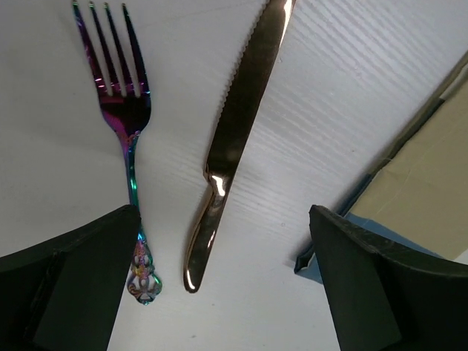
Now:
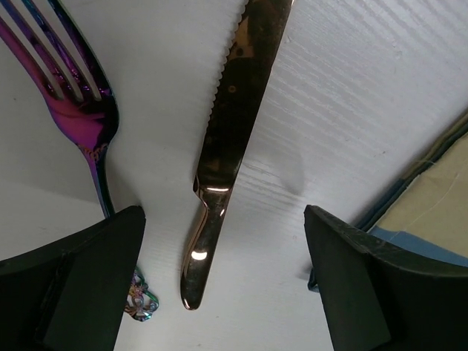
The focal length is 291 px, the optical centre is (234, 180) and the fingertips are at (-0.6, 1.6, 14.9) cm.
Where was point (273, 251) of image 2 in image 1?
[264, 237]
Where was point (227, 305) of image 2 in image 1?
[222, 291]
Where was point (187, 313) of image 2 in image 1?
[186, 299]
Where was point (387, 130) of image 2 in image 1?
[354, 133]
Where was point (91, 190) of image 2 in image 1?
[121, 170]
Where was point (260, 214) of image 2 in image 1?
[256, 200]
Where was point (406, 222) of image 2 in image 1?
[373, 211]
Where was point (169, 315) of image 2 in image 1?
[170, 300]
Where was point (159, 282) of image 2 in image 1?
[166, 263]
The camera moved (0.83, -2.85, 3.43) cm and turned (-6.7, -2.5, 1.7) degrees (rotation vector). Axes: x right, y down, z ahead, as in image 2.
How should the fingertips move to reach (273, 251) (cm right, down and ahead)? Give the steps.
In image 1: (264, 237)
Lens distortion: small
Corrected for the turn = (264, 237) rotated by (6.7, 2.5, -1.7) degrees = (278, 201)
Parallax in y = 201 − 251 = -50 px
Pixels from centre = 201 − 180 = 21 px
Depth = (focal length × move down − pixels from centre × move ahead) ÷ parallax = (291 × (-2.85) − 21 × 3.43) ÷ (-50) = (-829.35 − 72.03) ÷ (-50) = -901.38 ÷ (-50) = 18.0 cm
Right of the camera = (x − centre x) × depth ÷ focal length = (273 − 234) × 18.0 ÷ 291 = 2.4 cm
Down from the camera = (y − centre y) × depth ÷ focal length = (251 − 180) × 18.0 ÷ 291 = 4.4 cm
From the fingertips = (right, down, depth) − fingertips = (2.4, 4.4, 18.0) − (-0.6, 1.6, 14.9) = (3.0, 2.8, 3.1) cm
If I closed now, would that point be between the fingertips? no
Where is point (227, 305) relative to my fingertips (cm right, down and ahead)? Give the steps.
In image 1: (222, 291)
Lens distortion: small
Corrected for the turn = (222, 291) rotated by (6.7, 2.5, -1.7) degrees = (238, 254)
Parallax in y = 254 − 305 = -51 px
Pixels from centre = 254 − 180 = 74 px
Depth = (focal length × move down − pixels from centre × move ahead) ÷ parallax = (291 × (-2.85) − 74 × 3.43) ÷ (-51) = (-829.35 − 253.82) ÷ (-51) = -1083.17 ÷ (-51) = 21.2 cm
Right of the camera = (x − centre x) × depth ÷ focal length = (227 − 234) × 21.2 ÷ 291 = -0.5 cm
Down from the camera = (y − centre y) × depth ÷ focal length = (305 − 180) × 21.2 ÷ 291 = 9.1 cm
From the fingertips = (right, down, depth) − fingertips = (-0.5, 9.1, 21.2) − (-0.6, 1.6, 14.9) = (0.1, 7.5, 6.3) cm
If I closed now, would that point be between the fingertips? no
